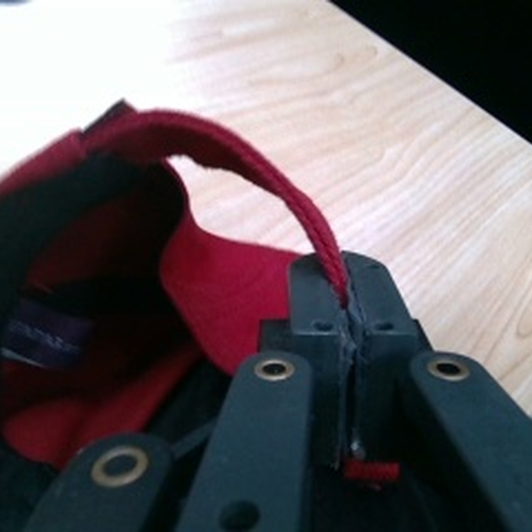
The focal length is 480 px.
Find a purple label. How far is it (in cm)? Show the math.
Location: (47, 335)
Opposite edges: (37, 365), (54, 312)
Span in the image = √((54 - 37)² + (365 - 312)²) = 56 px
Physical span ≈ 1.7 cm
Distance = focal length × physical span / span in the image = 480 × 1.7 / 56 = 14.6 cm
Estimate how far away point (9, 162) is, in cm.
22.5
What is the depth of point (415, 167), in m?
0.31
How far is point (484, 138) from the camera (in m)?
0.35
